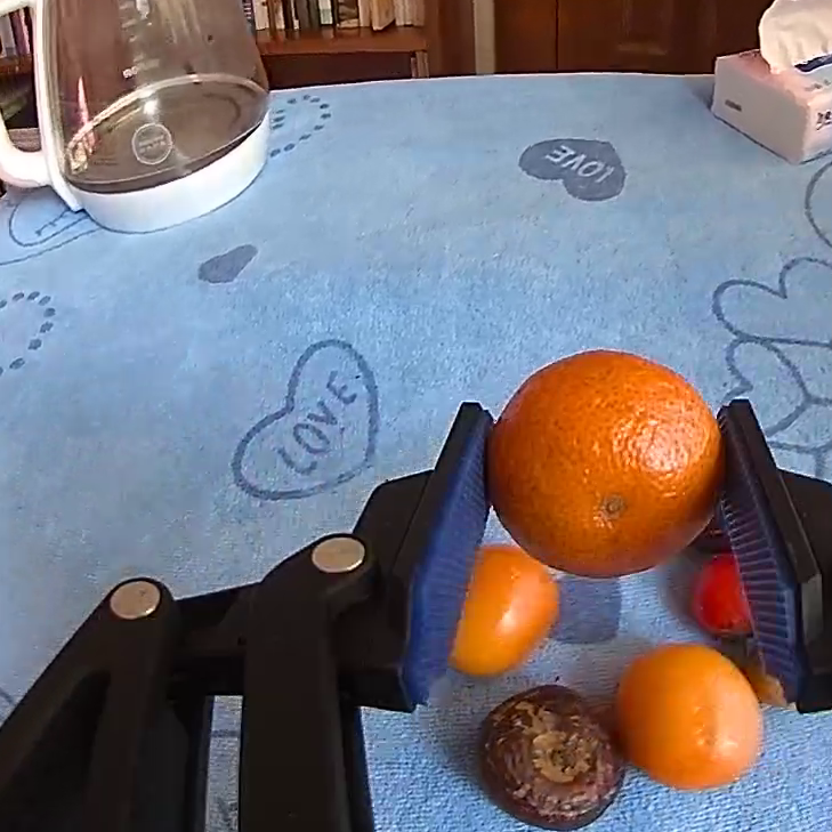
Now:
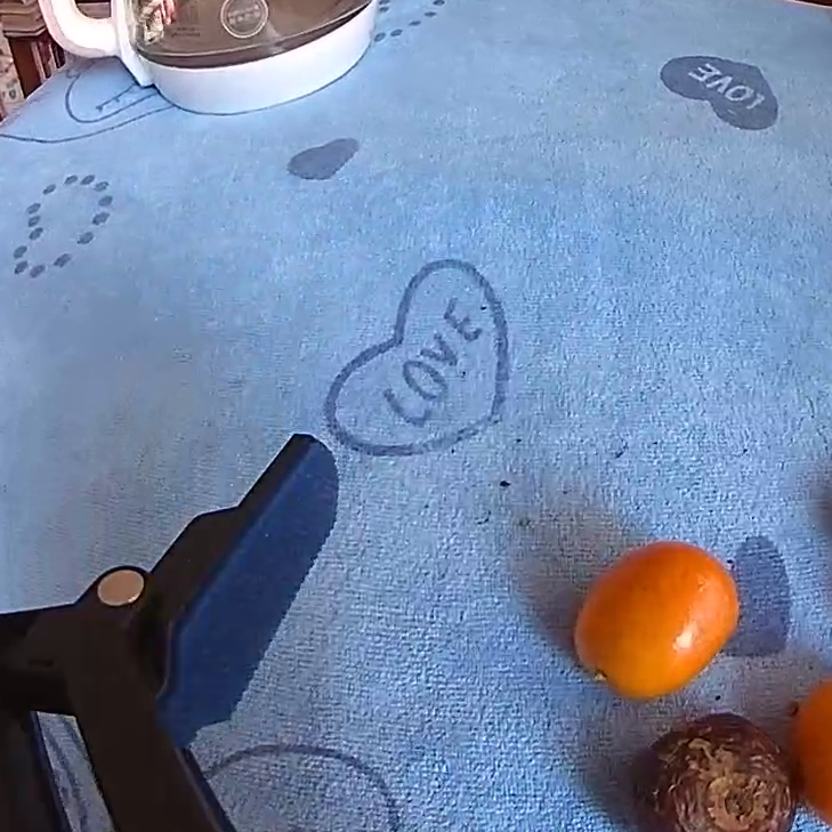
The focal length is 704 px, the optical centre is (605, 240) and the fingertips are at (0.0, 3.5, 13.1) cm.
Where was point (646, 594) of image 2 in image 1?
[472, 586]
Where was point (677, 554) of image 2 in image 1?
[496, 553]
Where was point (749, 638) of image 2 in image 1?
[583, 628]
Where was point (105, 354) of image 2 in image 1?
[57, 438]
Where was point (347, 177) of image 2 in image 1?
[246, 278]
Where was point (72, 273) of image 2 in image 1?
[26, 374]
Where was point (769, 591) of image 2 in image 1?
[601, 589]
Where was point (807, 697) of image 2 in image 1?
[626, 671]
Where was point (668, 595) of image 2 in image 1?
[489, 585]
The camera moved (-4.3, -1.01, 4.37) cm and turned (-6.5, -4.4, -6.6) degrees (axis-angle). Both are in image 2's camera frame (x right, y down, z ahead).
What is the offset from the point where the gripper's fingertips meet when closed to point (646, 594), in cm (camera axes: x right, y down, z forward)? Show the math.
In image 1: (472, 586)
Lens distortion: too large to triangulate
Estimated depth ≈ 14.6 cm
Right of the camera ≈ 0.9 cm
Down from the camera ≈ 8.1 cm
From the fingertips = (right, down, depth) − fingertips = (0.9, 8.1, 14.6) − (0.0, 3.5, 13.1) = (0.9, 4.6, 1.5) cm
Between the fingers? no
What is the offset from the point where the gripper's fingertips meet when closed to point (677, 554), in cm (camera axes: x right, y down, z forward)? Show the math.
In image 1: (496, 553)
Lens distortion: too large to triangulate
Estimated depth ≈ 15.5 cm
Right of the camera ≈ 1.7 cm
Down from the camera ≈ 7.5 cm
From the fingertips = (right, down, depth) − fingertips = (1.7, 7.5, 15.5) − (0.0, 3.5, 13.1) = (1.7, 4.0, 2.4) cm
Between the fingers? no
